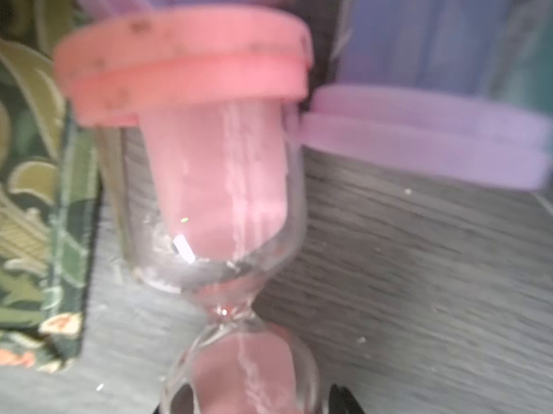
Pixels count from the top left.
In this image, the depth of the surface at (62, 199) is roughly 0.096 meters.
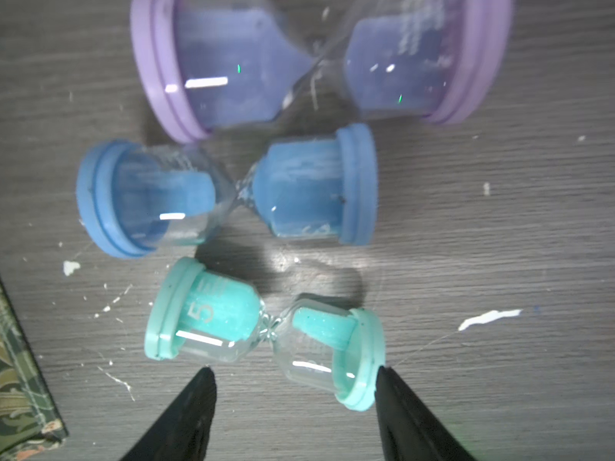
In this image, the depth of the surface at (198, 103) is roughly 0.085 meters.
